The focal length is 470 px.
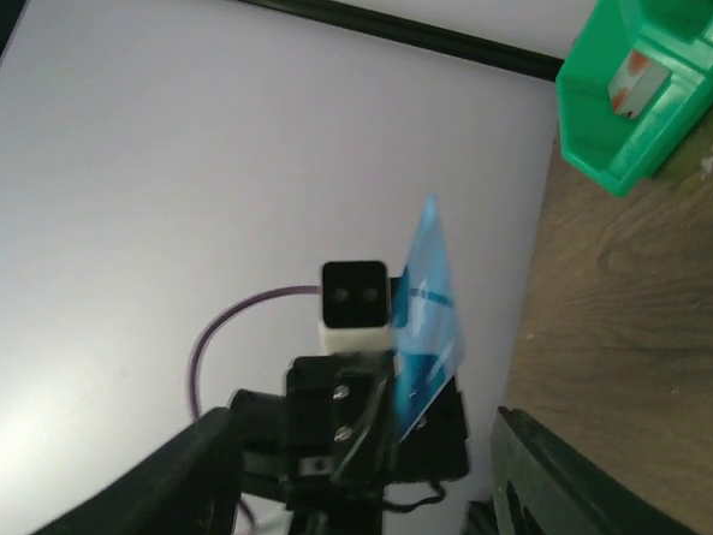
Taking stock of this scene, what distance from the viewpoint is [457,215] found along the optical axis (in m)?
0.771

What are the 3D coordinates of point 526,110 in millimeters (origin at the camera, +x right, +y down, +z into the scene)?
(295, -274, 811)

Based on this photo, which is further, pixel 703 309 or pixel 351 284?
pixel 703 309

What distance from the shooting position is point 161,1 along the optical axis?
82.0cm

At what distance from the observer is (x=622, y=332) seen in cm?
41.1

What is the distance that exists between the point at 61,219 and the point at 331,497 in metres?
0.654

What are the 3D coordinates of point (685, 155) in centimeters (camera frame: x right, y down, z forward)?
(27.4, -9.3, 38.3)

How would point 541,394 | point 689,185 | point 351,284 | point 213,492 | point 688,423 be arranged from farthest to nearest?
point 541,394
point 689,185
point 688,423
point 351,284
point 213,492

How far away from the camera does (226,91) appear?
31.36 inches

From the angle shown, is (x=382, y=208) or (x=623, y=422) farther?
(x=382, y=208)

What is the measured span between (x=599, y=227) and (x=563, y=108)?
5.25 inches

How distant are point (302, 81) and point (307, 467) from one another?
706mm

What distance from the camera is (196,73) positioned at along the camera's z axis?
0.800 meters

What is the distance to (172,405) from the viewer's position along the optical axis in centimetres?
69.6

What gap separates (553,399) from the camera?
20.01 inches

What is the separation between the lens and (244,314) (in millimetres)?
724

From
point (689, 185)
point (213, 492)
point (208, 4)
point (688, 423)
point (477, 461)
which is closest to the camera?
point (213, 492)

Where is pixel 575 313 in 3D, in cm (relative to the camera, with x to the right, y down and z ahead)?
(24.0, 5.0, 50.9)

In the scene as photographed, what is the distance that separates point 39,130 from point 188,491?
0.893 m

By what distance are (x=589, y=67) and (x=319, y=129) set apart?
42.9 centimetres

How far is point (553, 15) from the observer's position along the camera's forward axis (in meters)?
0.720

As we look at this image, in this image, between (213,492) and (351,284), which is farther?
(351,284)

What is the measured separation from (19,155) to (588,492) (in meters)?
0.930
